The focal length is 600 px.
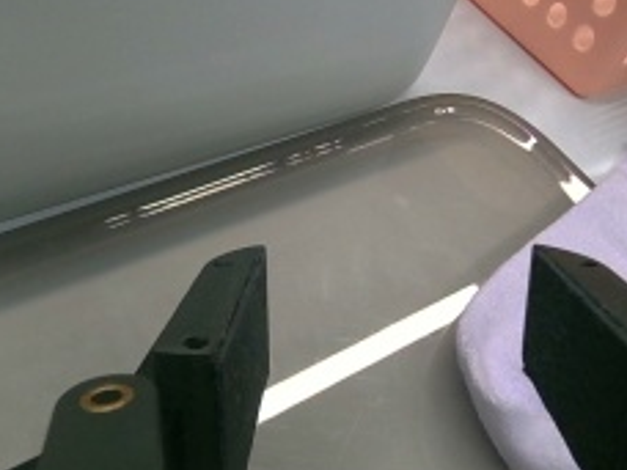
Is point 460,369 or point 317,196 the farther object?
point 317,196

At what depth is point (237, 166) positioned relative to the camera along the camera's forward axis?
18.2cm

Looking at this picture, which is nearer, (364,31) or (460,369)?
(460,369)

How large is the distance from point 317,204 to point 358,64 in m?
0.044

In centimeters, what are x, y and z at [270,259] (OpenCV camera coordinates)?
(-1.2, 0.7, 16.6)

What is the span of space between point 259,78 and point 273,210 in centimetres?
3.8

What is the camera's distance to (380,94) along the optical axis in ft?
0.672

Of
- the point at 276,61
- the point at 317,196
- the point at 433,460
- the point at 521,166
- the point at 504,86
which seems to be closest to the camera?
the point at 433,460

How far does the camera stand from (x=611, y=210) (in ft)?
0.623

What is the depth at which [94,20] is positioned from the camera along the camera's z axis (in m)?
0.121

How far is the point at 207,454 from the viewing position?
73 mm

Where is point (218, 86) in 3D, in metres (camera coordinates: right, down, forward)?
(-0.024, -0.038, 0.157)

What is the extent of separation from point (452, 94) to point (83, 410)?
0.188 meters

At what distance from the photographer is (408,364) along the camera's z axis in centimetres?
15.5

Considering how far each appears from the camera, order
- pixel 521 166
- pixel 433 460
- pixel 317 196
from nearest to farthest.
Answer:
1. pixel 433 460
2. pixel 317 196
3. pixel 521 166

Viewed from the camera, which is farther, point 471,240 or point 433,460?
point 471,240

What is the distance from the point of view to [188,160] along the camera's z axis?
0.577 ft

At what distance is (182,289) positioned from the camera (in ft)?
0.511

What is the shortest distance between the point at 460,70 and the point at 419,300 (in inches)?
4.52

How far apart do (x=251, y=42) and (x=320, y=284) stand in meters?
0.065

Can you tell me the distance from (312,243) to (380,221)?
24 millimetres

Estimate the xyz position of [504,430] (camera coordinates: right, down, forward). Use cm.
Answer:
(4.4, 4.5, 13.4)

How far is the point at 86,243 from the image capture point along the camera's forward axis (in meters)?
0.158
